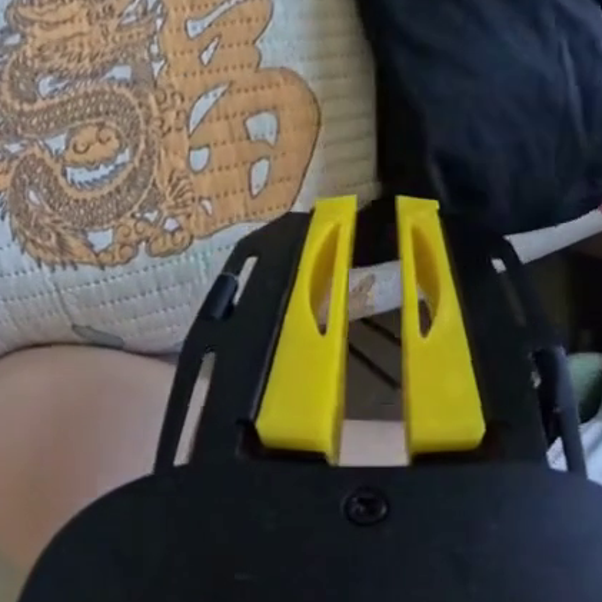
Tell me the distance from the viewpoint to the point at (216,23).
23.3 cm
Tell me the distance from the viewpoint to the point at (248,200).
26.8 cm
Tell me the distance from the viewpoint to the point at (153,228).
25.4 cm
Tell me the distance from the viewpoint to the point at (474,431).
6.5 cm
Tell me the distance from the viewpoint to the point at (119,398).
27.6 cm
